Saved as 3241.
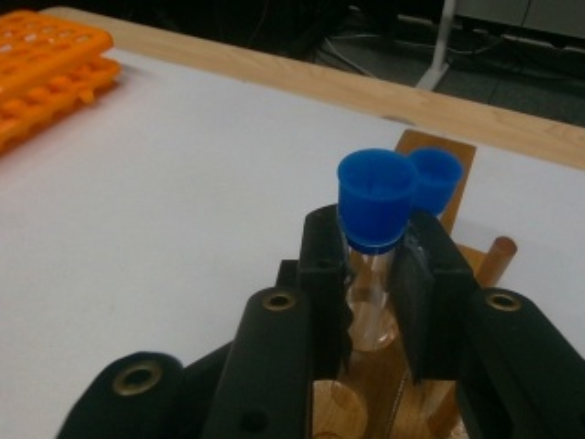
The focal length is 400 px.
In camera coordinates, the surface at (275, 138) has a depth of 33.2 centimeters.
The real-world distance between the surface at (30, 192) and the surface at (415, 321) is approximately 31.3 centimeters.
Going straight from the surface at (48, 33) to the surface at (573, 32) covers 157.0 centimeters.
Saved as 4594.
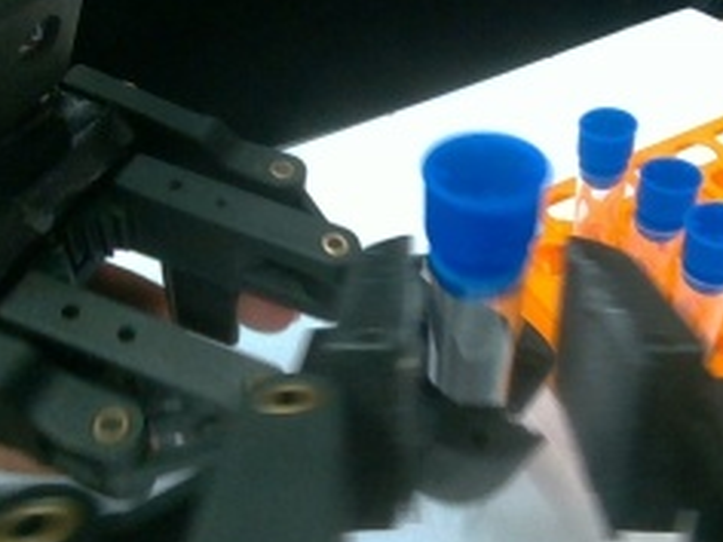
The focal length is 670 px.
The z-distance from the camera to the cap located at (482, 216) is 6.2 centimeters.
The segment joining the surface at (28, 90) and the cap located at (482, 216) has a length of 8.5 centimeters.
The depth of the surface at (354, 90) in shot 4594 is 104.8 centimeters.
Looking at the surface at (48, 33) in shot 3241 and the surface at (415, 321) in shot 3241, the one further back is the surface at (48, 33) in shot 3241.
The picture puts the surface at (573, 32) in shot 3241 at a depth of 128.1 centimeters.
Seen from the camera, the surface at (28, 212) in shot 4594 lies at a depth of 10.1 centimeters.
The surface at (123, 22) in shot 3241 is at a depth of 55.3 centimeters.
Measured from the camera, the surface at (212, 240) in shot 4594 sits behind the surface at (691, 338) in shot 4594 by 2.5 centimeters.
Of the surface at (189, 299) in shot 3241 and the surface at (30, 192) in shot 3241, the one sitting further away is the surface at (30, 192) in shot 3241.
